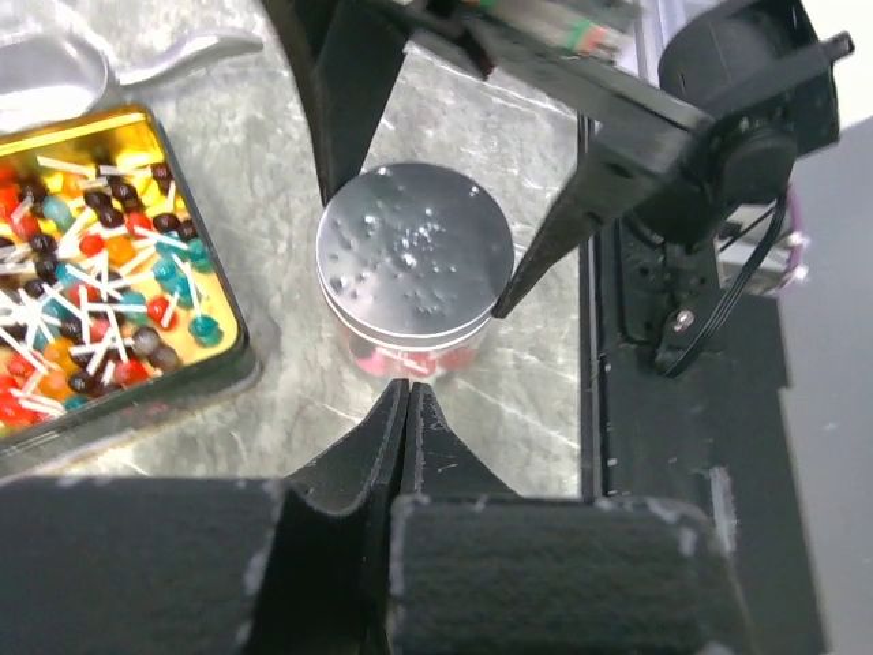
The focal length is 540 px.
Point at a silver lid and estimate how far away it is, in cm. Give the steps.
Position in the image: (413, 242)
Endpoints: (317, 255), (513, 255)
Span in the image = 513 − 317 = 196 px
Physical span ≈ 8.2 cm
Distance = focal length × physical span ÷ span in the image = 540 × 8.2 ÷ 196 = 22.6 cm
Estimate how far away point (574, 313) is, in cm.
34.5
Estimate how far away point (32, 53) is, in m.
0.341
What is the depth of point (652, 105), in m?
0.119
